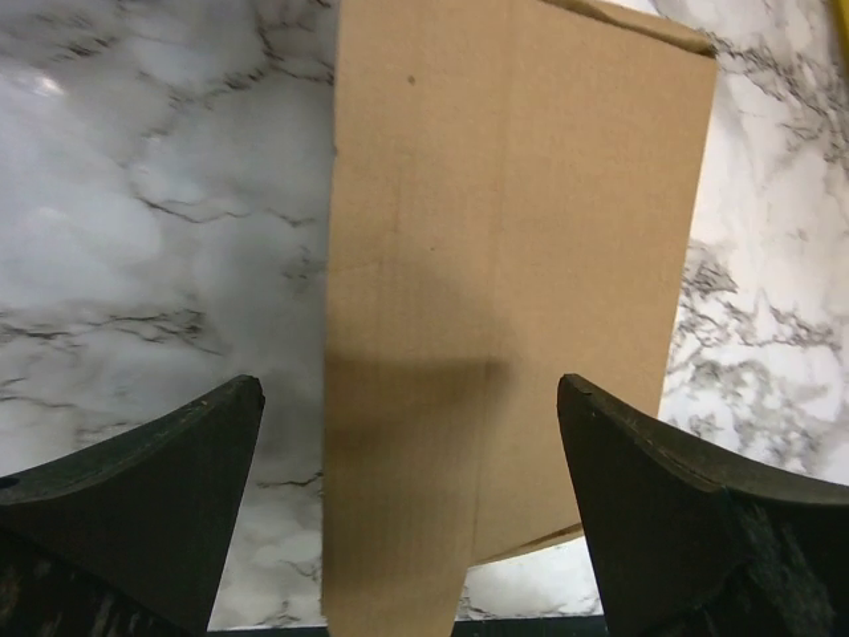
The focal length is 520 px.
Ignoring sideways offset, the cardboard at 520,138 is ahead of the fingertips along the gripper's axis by 5.5 centimetres.
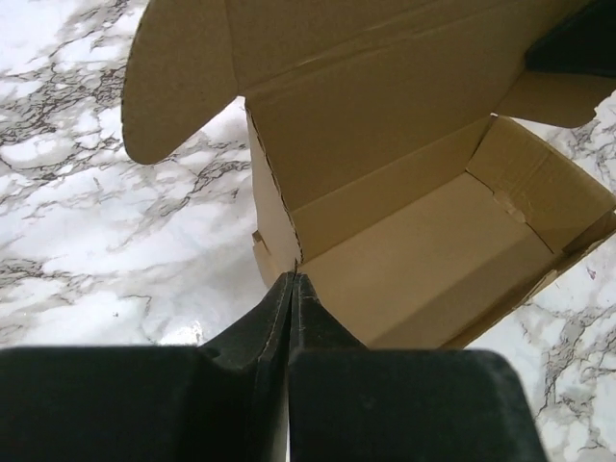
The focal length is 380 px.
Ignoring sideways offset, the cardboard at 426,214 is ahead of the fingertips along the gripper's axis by 10.0 centimetres.
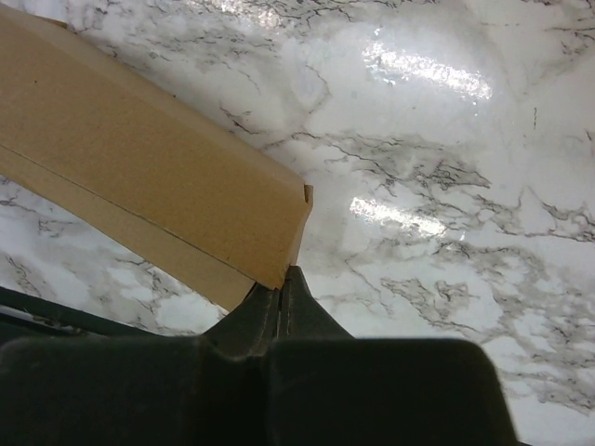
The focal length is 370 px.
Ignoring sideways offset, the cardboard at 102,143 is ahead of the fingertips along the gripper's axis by 4.4 centimetres.
